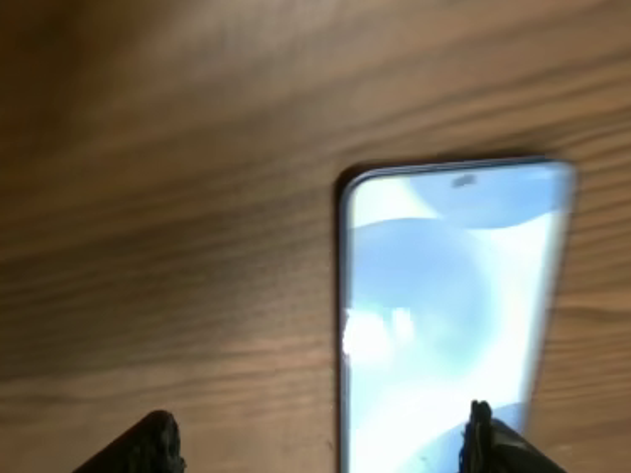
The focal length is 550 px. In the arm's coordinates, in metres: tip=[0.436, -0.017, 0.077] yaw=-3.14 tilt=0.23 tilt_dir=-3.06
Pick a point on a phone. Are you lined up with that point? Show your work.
Phone: pixel (451, 227)
Where the gripper would land: (265, 243)
Error right in the image ≈ 0.057 m
Error up in the image ≈ 0.004 m
Image right, in the arm's axes = (cos(yaw), sin(yaw)) = (cos(-3.14), sin(-3.14)) = (-1.000, -0.002)
Image up, in the arm's axes = (-sin(yaw), cos(yaw)) = (0.002, -1.000)
Move = error right × image right + error up × image up = 0.057 × (-1.000, -0.002) + 0.004 × (0.002, -1.000) = (-0.057, -0.004) m
Goal = tip + move = (0.436, -0.017) + (-0.057, -0.004) = (0.379, -0.021) m
Distance to move = √((-0.057)² + (-0.004)²) = 0.057 m
Lined up (within 0.02 m)? 0.057 ≥ 0.02, so no
